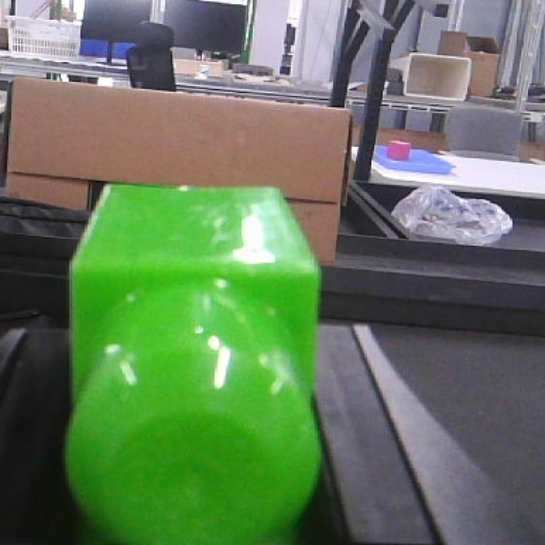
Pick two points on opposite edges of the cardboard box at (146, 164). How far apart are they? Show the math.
Real size ≈ 47.3 cm
Endpoints: (9, 149), (344, 186)
Apparent size = √((344 - 9)² + (186 - 149)²) = 337 px
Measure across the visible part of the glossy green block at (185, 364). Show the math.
Real size ≈ 2.9 cm
Endpoints: (72, 364), (314, 364)
Apparent size = 314 - 72 = 242 px
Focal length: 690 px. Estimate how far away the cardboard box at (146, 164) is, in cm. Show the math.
Distance from the camera = focal length × real size / apparent size = 690 × 47.3 / 337 = 96.8 cm
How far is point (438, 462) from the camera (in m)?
0.08
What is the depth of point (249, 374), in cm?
7.4
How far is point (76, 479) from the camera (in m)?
0.08
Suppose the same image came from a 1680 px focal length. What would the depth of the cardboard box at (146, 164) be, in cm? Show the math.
Distance from the camera = focal length × real size / apparent size = 1680 × 47.3 / 337 = 235.8 cm
